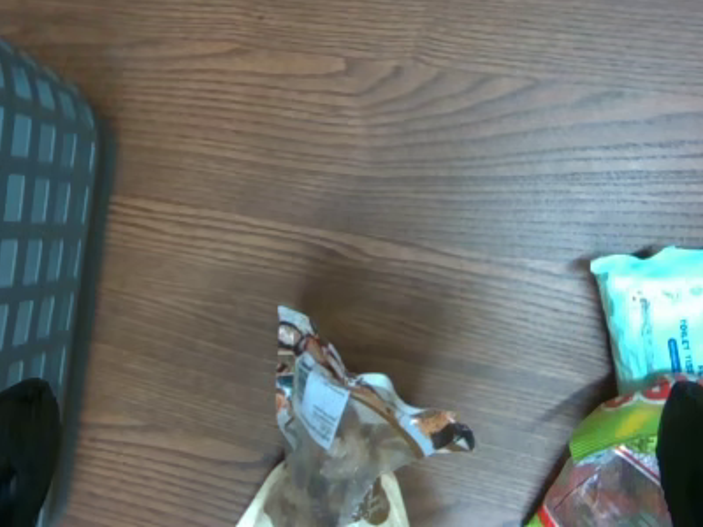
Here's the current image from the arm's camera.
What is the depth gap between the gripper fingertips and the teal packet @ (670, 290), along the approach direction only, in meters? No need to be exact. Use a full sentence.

In the gripper's forward direction, the gap from the tips to the teal packet @ (670, 290) measures 0.20 m.

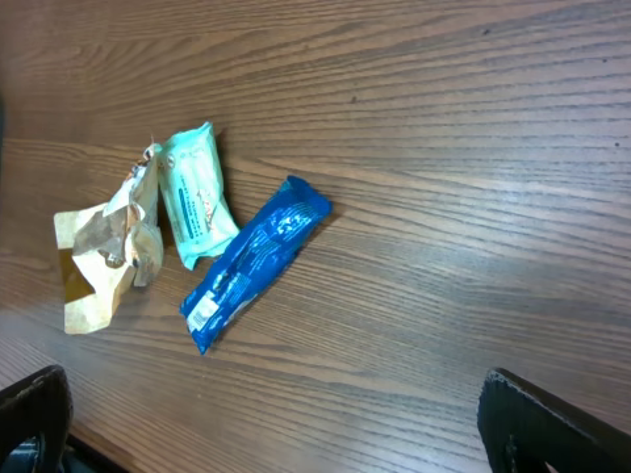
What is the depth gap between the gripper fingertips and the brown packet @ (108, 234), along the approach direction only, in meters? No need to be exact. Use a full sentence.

In the gripper's forward direction, the gap from the tips to the brown packet @ (108, 234) measures 0.30 m.

